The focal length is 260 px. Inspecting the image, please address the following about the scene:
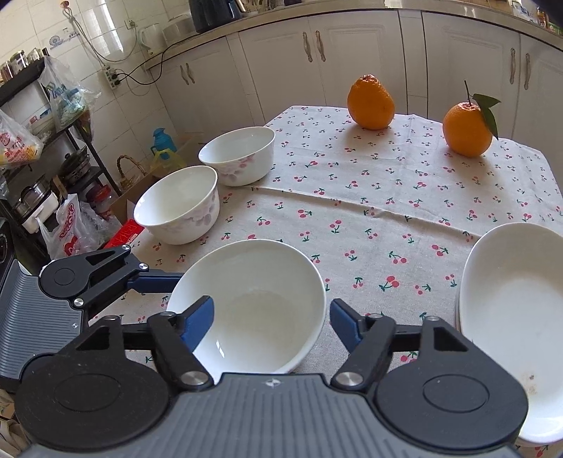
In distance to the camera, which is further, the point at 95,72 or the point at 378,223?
the point at 95,72

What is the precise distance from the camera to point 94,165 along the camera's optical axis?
1245 mm

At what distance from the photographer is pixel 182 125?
1.704 metres

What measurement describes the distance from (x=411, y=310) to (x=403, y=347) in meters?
0.120

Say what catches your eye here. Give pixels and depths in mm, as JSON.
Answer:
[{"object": "cherry-print tablecloth", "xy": [387, 197], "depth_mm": 277}]

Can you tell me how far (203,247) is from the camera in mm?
291

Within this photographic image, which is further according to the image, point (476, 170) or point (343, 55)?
point (343, 55)

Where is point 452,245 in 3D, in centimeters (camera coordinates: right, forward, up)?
(17.4, 21.2, -0.4)

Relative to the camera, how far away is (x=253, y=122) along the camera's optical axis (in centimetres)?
136.8

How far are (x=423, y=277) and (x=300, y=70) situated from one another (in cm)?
111.4

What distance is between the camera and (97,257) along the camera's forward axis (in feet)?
0.582

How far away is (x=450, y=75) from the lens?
0.642 meters

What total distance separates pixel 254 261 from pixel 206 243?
0.131 m

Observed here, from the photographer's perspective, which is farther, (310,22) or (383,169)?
(310,22)

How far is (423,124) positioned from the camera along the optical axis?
37.8 centimetres

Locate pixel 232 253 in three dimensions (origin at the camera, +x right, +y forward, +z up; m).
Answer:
(-0.028, 0.183, -0.008)

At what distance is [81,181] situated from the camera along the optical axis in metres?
1.144

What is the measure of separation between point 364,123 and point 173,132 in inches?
68.97
